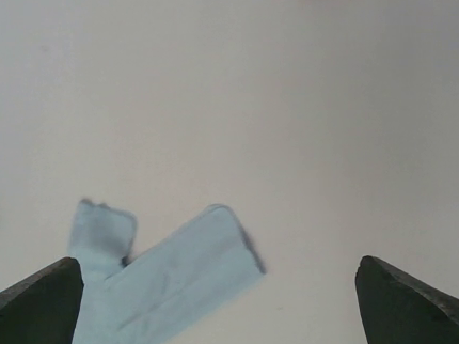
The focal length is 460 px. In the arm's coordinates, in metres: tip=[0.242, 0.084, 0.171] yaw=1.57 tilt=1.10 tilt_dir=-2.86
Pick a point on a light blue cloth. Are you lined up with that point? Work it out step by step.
Light blue cloth: at (148, 298)
Spot straight below the gripper: (341, 270)
Offset right in the image ~ -0.149 m
Offset up in the image ~ -0.020 m
Image right, in the arm's axes = (cos(yaw), sin(yaw)) = (cos(1.57), sin(1.57)) = (0.001, 1.000)
Image up, in the arm's axes = (-sin(yaw), cos(yaw)) = (-1.000, 0.001)
Move = offset right * image right + offset up * image up = -0.149 * (0.001, 1.000) + (-0.020) * (-1.000, 0.001) = (0.020, -0.149) m
New position = tip + move = (0.242, 0.084) + (0.020, -0.149) = (0.262, -0.065) m
Distance to move = sqrt(0.020**2 + (-0.149)**2) = 0.150 m
Lined up (within 0.02 m)? 0.150 >= 0.02, so no
